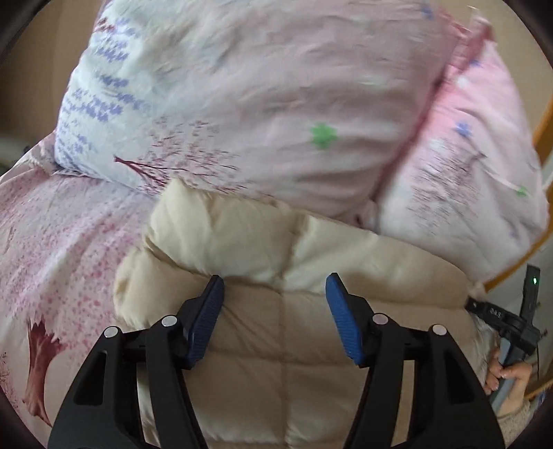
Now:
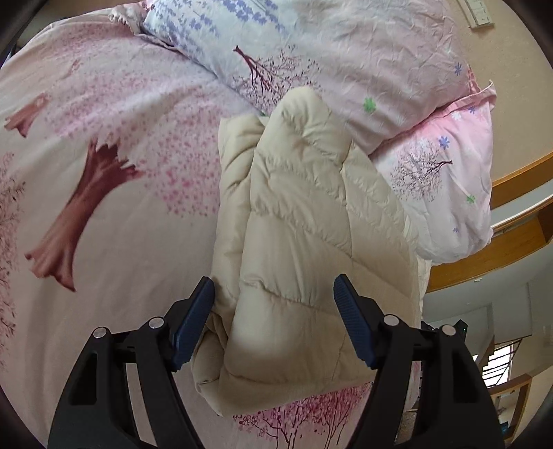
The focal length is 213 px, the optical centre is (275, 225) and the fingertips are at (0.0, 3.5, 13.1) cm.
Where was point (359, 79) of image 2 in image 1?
[284, 105]
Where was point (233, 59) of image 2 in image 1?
[121, 171]
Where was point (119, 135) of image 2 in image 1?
[41, 311]
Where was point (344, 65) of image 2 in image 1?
[245, 99]
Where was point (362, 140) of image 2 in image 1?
[341, 191]
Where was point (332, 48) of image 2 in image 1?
[214, 85]
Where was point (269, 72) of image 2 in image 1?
[157, 168]
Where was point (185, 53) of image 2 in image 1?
[93, 176]
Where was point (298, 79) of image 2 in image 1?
[192, 159]
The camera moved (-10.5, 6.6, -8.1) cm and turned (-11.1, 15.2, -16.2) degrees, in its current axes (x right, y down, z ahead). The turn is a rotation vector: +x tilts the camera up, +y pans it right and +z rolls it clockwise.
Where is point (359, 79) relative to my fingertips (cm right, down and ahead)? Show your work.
Match in image 1: (284, 105)
Lens distortion: too large to triangulate
Depth ≈ 20.2 cm
Right of the camera ≈ 10.4 cm
Down from the camera ≈ -18.2 cm
Offset = (right, down, depth) − fingertips = (10.4, -18.2, 20.2) − (0.0, 3.5, 13.1) = (10.4, -21.7, 7.1) cm
Between the fingers? no
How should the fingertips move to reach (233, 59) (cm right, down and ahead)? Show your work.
Match in image 1: (121, 171)
Lens distortion: too large to triangulate
Depth ≈ 17.8 cm
Right of the camera ≈ -4.6 cm
Down from the camera ≈ -18.3 cm
Offset = (right, down, depth) − fingertips = (-4.6, -18.3, 17.8) − (0.0, 3.5, 13.1) = (-4.6, -21.8, 4.7) cm
Between the fingers? no
